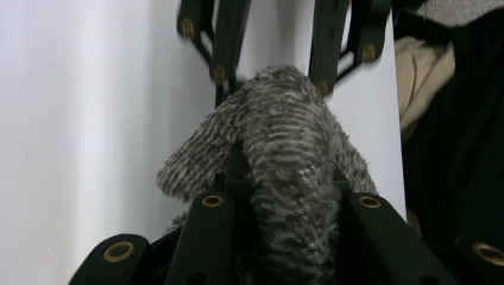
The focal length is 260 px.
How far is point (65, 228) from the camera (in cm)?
17.5
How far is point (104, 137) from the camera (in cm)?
18.0
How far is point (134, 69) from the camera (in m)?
0.183
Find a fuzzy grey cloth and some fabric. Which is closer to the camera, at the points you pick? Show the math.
Fuzzy grey cloth: pixel (275, 115), depth ≈ 7.9 cm
Fabric: pixel (424, 58), depth ≈ 30.9 cm
Comparison: 7.9 < 30.9
Answer: fuzzy grey cloth
